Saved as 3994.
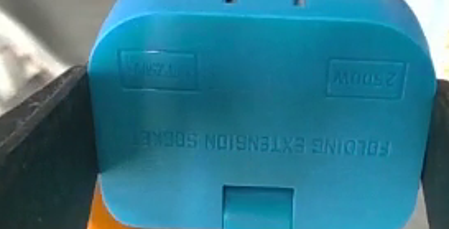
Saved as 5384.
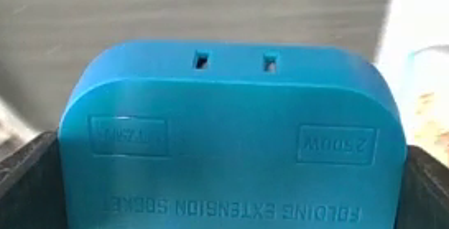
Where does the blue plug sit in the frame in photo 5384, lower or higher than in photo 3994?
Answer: lower
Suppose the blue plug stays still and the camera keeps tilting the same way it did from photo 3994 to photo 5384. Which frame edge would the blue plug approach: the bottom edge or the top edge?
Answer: the bottom edge
